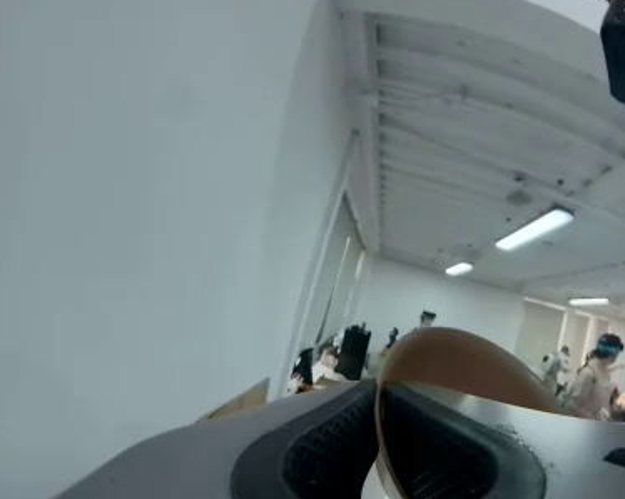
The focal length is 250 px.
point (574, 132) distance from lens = 0.97 m
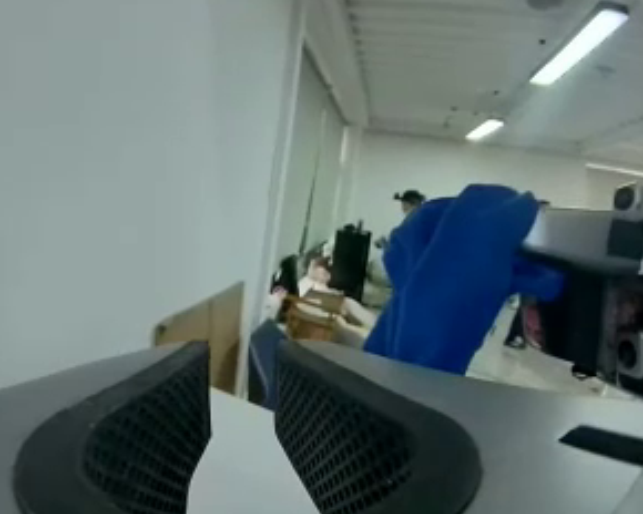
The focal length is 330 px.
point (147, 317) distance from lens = 0.85 m
